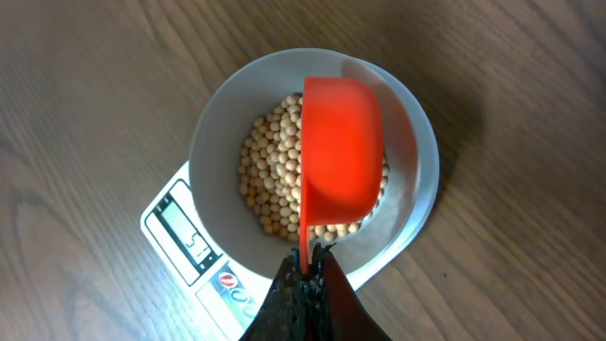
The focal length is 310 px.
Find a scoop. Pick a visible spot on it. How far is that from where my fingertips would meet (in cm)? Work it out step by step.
Where the fingertips would meet: pixel (299, 281), depth ≈ 9.5 cm
Scoop: pixel (342, 155), depth ≈ 10.6 cm
Forward = object depth − fingertip depth = 10.6 − 9.5 = 1.1 cm
Right of the fingertips ≈ 1.5 cm
Down from the fingertips ≈ -3.9 cm
Total distance = √(forward² + right² + down²) = √(1.1² + 1.5² + (-3.9)²) = 4.3 cm
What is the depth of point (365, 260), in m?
0.145
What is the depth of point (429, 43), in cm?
22.2
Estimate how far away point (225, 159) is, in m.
0.191
